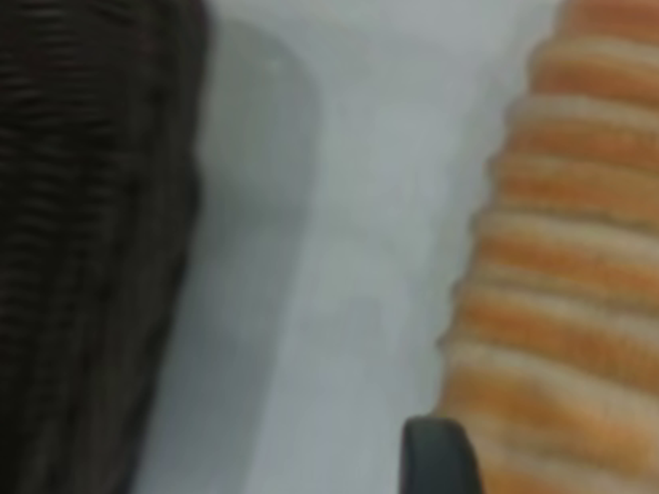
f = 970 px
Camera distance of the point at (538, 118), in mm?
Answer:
251
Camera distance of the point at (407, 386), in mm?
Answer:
283
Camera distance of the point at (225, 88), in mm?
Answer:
313
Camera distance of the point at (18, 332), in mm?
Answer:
303
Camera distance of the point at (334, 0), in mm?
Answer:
311
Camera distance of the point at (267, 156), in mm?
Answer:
305
